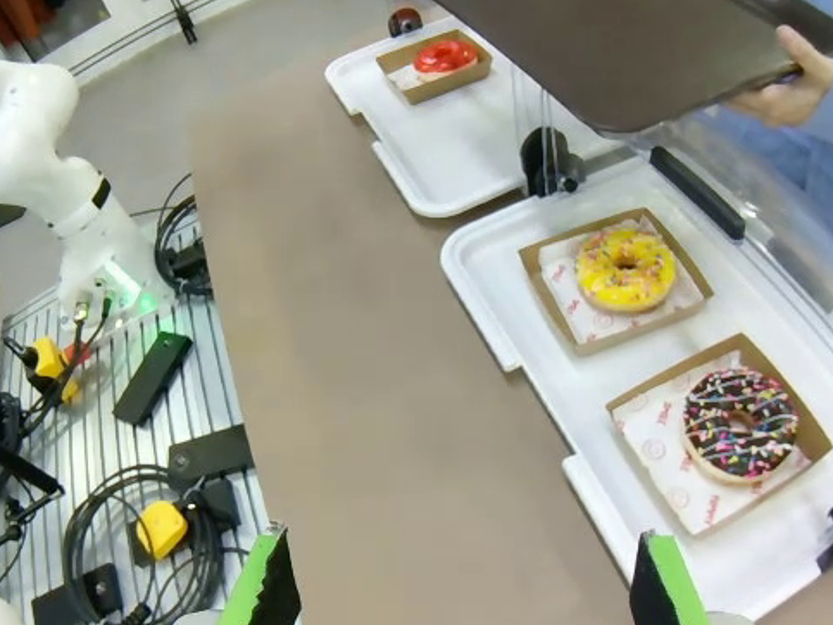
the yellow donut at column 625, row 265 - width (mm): 92
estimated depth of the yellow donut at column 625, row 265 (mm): 557
